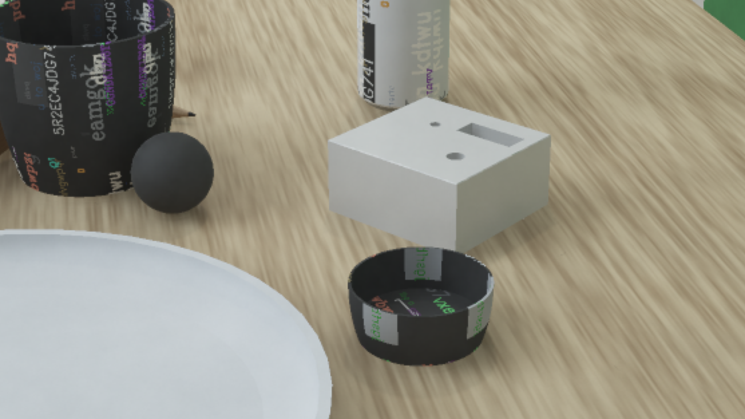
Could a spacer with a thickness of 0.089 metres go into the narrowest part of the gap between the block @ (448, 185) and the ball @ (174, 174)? no
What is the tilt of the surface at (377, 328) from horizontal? ~84°
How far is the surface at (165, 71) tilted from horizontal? ~86°
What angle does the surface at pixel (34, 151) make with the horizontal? ~80°
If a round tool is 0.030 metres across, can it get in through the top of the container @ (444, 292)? yes
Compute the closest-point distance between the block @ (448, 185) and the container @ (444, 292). ~0.039 metres
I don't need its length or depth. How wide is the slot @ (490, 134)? ~0.013 metres
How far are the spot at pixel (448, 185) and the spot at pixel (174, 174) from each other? ~0.133 metres
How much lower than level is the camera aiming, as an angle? ~26°
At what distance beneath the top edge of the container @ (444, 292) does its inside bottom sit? ~0.019 metres
